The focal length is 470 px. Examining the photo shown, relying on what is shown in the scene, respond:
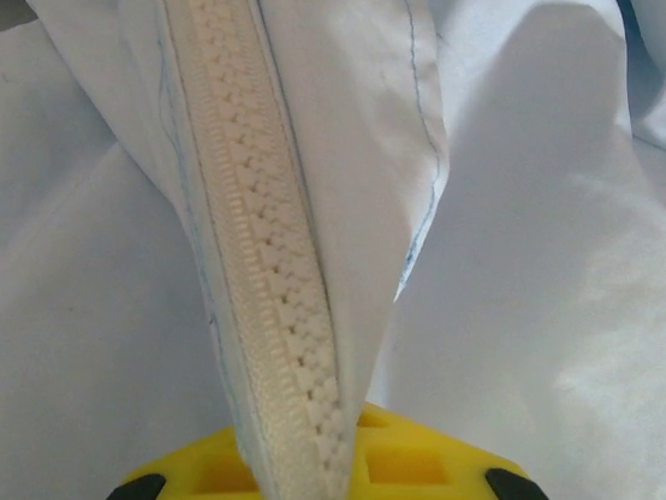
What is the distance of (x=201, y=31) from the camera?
0.219 feet

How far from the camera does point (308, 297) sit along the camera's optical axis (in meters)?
0.07

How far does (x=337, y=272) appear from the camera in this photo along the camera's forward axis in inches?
2.73

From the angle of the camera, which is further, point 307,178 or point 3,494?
point 3,494

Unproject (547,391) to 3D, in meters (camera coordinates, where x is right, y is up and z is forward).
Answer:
(0.065, -0.043, 0.144)

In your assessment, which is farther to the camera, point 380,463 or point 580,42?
point 580,42

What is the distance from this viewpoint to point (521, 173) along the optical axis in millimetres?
159

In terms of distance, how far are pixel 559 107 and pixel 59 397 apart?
0.18m

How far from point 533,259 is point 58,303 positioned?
145 millimetres

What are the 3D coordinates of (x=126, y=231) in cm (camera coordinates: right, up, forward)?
(-6.3, 0.6, 14.2)

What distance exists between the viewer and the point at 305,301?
64 millimetres

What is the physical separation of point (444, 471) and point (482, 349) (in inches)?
3.31

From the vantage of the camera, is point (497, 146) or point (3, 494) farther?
point (497, 146)

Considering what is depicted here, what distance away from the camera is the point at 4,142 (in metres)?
0.15

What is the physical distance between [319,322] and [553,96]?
0.451 ft

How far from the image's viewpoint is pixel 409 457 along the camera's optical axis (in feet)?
0.24

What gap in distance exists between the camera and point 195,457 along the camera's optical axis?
0.225 feet

